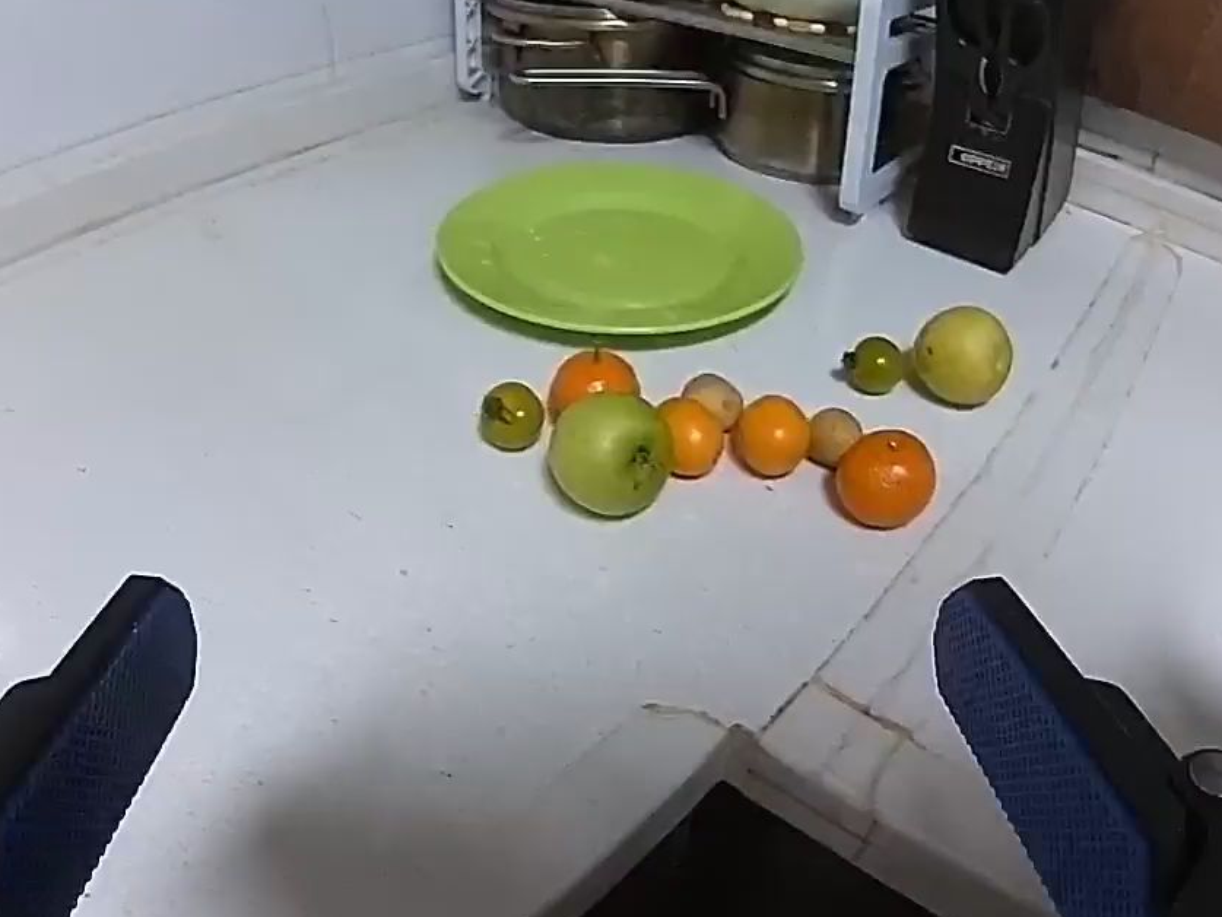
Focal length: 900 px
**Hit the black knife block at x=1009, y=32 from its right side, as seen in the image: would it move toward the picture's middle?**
yes

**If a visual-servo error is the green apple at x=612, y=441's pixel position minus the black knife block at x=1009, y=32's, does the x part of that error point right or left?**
left

